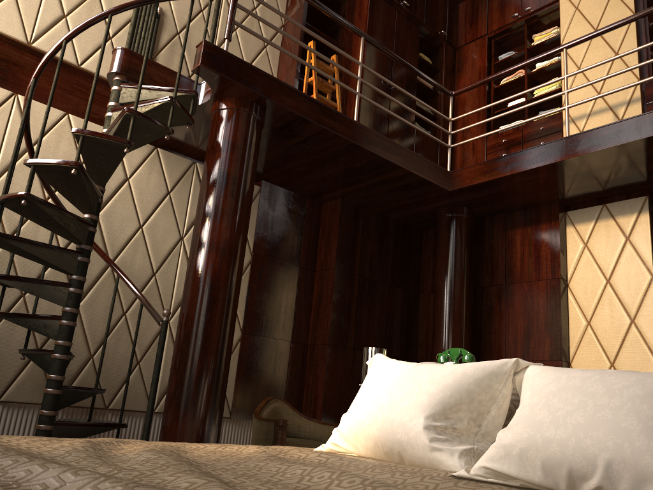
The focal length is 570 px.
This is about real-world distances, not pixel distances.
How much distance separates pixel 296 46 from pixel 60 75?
1860 mm

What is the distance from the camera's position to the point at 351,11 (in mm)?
5166

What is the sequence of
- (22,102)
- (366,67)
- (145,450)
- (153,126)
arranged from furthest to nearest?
(366,67)
(22,102)
(153,126)
(145,450)

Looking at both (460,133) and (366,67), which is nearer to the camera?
(366,67)

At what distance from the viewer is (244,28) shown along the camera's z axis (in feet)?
10.9

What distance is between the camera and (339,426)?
1518 millimetres

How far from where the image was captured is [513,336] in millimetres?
4376

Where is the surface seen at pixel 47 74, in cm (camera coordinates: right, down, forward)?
(-179, -109, 363)

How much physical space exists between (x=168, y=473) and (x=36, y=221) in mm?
2418

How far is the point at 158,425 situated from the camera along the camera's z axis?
145 inches

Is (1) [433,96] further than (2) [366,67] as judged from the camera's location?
Yes

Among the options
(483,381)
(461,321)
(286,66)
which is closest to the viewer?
(483,381)

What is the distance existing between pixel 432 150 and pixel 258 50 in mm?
1851

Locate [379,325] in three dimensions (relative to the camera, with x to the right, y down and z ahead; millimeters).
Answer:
(451, 678, 4794)

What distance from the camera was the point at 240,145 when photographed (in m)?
3.26

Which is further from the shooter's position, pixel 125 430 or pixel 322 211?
pixel 322 211

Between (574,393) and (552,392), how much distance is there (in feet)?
0.16

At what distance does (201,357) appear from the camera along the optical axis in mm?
2914

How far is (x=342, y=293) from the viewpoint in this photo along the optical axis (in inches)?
180

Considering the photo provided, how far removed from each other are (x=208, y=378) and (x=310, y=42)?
9.53ft

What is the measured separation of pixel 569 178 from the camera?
13.0ft

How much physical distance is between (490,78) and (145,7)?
101 inches

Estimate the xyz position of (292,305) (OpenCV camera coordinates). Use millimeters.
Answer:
(-272, 486, 4509)
